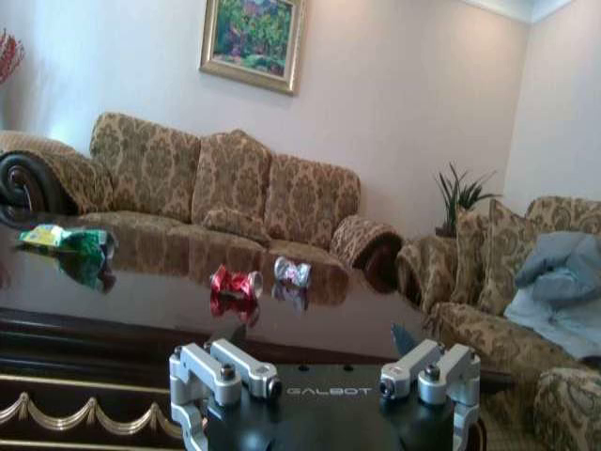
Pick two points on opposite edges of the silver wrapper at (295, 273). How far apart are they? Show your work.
Real size ≈ 12.0 cm
Edge pixels: (274, 267), (309, 277)
Size in pixels = √((309 − 274)² + (277 − 267)²) = 36 px
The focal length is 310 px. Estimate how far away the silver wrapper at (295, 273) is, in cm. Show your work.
Distance from the camera = focal length × real size ÷ size in pixels = 310 × 12.0 ÷ 36 = 103.3 cm
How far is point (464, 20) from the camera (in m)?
2.874
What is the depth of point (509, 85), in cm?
299.3
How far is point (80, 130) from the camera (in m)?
2.431
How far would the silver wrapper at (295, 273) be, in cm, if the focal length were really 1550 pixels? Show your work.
Distance from the camera = focal length × real size ÷ size in pixels = 1550 × 12.0 ÷ 36 = 516.7 cm
